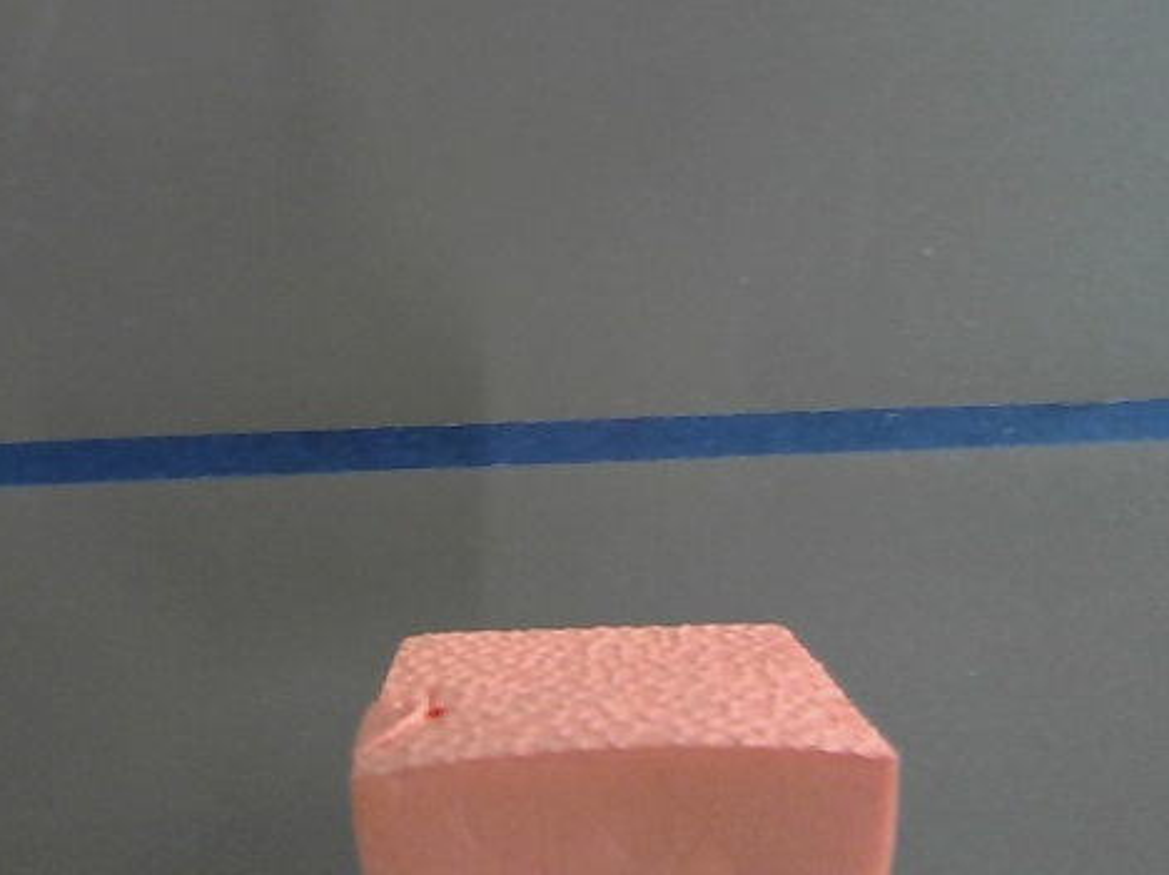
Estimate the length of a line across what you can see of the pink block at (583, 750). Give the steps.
True size ≈ 5.7 cm
Edges: (357, 750), (893, 750)
Size in pixels = 893 - 357 = 536 px
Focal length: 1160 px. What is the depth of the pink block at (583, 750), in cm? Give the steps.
Distance = focal length × true size / size in pixels = 1160 × 5.7 / 536 = 12.3 cm
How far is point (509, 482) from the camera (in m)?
0.262
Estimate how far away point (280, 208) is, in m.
0.261
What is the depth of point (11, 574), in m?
0.254
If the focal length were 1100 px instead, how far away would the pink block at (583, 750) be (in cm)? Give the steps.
Distance = focal length × true size / size in pixels = 1100 × 5.7 / 536 = 11.7 cm
